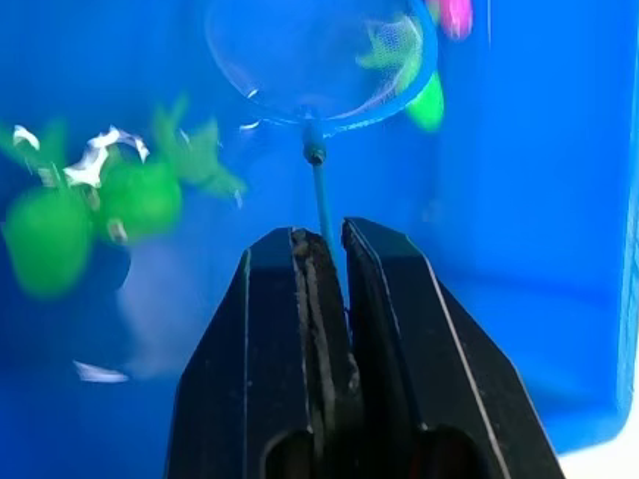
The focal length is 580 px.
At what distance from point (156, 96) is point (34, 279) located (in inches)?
2.13

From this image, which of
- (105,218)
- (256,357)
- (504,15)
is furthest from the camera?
(504,15)

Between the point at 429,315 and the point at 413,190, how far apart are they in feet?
0.45

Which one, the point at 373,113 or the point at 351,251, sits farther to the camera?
the point at 373,113

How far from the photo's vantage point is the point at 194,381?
0.06 metres

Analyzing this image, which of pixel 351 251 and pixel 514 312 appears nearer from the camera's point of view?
pixel 351 251

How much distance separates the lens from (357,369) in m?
0.07

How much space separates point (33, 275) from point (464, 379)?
0.10 m

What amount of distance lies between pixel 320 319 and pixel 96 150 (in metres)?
0.09

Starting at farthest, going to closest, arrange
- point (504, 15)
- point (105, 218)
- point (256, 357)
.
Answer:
point (504, 15) > point (105, 218) > point (256, 357)

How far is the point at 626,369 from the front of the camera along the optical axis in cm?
16.8

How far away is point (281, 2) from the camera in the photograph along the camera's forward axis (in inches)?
6.17

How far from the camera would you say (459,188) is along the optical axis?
203 mm

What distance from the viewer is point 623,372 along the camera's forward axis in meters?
0.17

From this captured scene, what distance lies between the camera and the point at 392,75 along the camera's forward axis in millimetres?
164

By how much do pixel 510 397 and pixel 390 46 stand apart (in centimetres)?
12.6

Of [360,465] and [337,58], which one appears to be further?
[337,58]

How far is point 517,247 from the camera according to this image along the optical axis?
0.620 ft

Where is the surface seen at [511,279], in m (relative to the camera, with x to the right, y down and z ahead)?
(0.062, 0.013, 0.191)

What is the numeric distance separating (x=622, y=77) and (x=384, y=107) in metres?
0.07

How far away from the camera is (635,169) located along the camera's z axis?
6.47 inches

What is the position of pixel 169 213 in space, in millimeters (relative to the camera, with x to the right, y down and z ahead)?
(-37, -6, 140)

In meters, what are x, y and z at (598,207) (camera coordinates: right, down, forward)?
(0.081, -0.009, 0.170)
